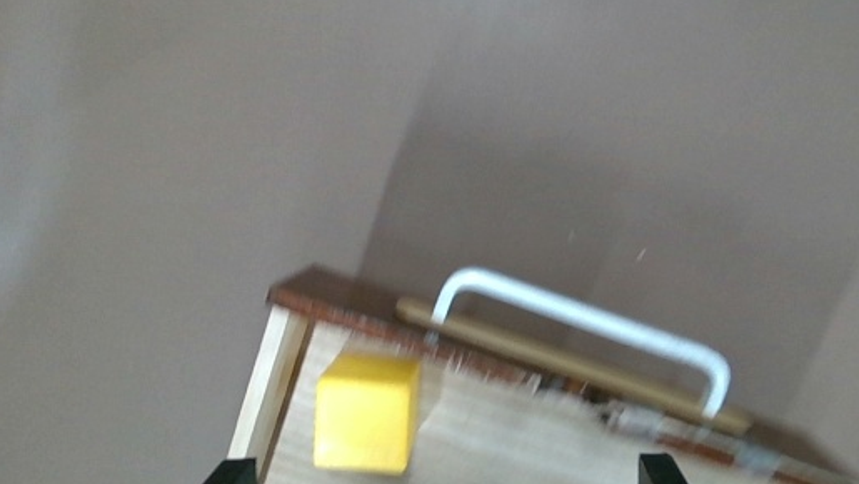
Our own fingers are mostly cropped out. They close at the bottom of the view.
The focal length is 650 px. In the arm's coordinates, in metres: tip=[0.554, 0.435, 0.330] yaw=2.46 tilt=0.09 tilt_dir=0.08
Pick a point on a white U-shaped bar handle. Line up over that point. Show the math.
White U-shaped bar handle: pixel (484, 281)
Going straight down, the gripper lands at: (490, 281)
Error right in the picture ≈ -0.003 m
Error up in the picture ≈ -0.001 m
Picture right, in the arm's axes = (cos(yaw), sin(yaw)) = (cos(2.46), sin(2.46)) = (-0.777, 0.630)
Picture up, in the arm's axes = (-sin(yaw), cos(yaw)) = (-0.630, -0.777)
Move = error right · picture right + error up · picture up = -0.003 · (-0.777, 0.630) + (-0.001) · (-0.630, -0.777) = (0.003, -0.001) m
Goal = tip + move = (0.554, 0.435) + (0.003, -0.001) = (0.557, 0.434) m
Length of the move = √(0.003² + (-0.001)²) = 0.003 m
Already lined up (within 0.02 m)? 0.003 < 0.02, so yes
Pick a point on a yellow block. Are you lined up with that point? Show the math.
Yellow block: pixel (366, 393)
Going straight down, the gripper lands at: (490, 281)
Error right in the picture ≈ -0.066 m
Error up in the picture ≈ -0.056 m
Picture right, in the arm's axes = (cos(yaw), sin(yaw)) = (cos(2.46), sin(2.46)) = (-0.777, 0.630)
Picture up, in the arm's axes = (-sin(yaw), cos(yaw)) = (-0.630, -0.777)
Move = error right · picture right + error up · picture up = -0.066 · (-0.777, 0.630) + (-0.056) · (-0.630, -0.777) = (0.087, 0.002) m
Goal = tip + move = (0.554, 0.435) + (0.087, 0.002) = (0.641, 0.437) m
Length of the move = √(0.087² + 0.002²) = 0.087 m
Lined up (within 0.02 m)? 0.087 ≥ 0.02, so no
